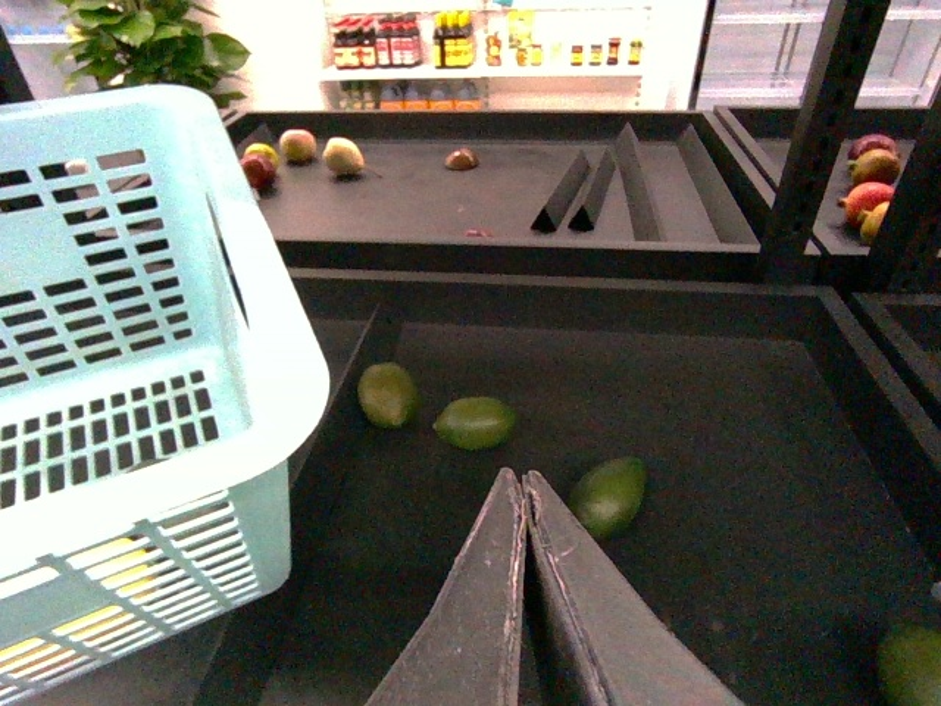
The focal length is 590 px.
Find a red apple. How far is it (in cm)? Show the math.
Location: (259, 169)
Edges: (252, 155), (267, 187)
Size in the image = √((267 − 252)² + (187 − 155)²) = 35 px
Physical size ≈ 7.1 cm
Depth = focal length × physical size ÷ size in the image = 590 × 7.1 ÷ 35 = 119.7 cm
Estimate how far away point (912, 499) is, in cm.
53.4
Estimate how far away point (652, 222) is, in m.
1.01
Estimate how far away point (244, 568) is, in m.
0.28
